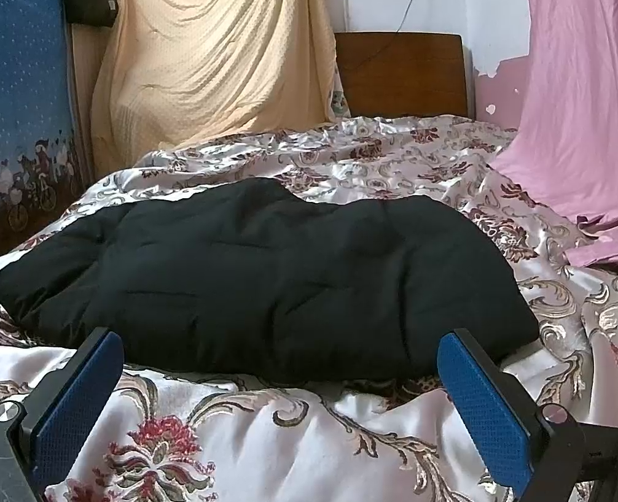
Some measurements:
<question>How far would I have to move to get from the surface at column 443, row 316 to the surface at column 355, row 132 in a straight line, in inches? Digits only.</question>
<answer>59.1</answer>
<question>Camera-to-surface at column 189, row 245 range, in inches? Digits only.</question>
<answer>13.2</answer>
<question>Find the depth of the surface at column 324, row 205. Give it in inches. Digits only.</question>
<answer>18.6</answer>
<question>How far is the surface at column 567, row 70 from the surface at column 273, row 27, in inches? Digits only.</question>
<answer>52.4</answer>
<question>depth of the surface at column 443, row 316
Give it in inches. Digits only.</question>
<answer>11.2</answer>
